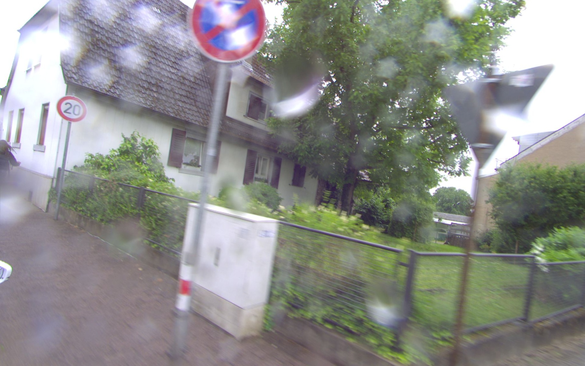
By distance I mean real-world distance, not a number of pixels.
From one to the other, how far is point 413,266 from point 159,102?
363 inches

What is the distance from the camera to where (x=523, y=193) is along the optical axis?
14055 mm

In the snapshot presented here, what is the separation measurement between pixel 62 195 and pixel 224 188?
4.81m

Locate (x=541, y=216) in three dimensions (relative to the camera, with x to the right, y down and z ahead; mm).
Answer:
(11609, 1126, 14080)

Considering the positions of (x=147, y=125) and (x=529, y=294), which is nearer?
(x=529, y=294)

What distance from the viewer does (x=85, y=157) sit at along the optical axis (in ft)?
27.6

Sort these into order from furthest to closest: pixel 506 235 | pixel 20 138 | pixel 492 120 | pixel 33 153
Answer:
pixel 506 235 → pixel 20 138 → pixel 33 153 → pixel 492 120

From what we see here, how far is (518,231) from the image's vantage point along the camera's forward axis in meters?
14.8

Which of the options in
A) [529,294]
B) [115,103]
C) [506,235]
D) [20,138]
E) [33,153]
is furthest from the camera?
[506,235]

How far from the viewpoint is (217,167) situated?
11.9 meters

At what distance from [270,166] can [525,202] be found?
12.1 meters

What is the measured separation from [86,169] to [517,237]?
1829 cm

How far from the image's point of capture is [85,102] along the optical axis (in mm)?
7645

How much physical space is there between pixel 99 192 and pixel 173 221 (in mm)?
2889

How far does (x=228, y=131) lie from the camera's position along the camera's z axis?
39.1 ft

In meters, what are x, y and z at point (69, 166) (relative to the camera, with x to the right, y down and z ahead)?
(-6.11, -0.64, 8.20)

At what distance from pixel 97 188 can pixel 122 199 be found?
42.8 inches

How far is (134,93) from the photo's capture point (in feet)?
31.3

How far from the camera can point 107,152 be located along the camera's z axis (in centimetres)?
891

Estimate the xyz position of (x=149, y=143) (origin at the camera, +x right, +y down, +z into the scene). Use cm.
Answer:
(-421, -134, 874)

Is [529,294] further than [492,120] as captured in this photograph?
Yes

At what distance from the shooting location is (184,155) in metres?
10.9

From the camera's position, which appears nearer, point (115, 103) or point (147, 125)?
point (115, 103)
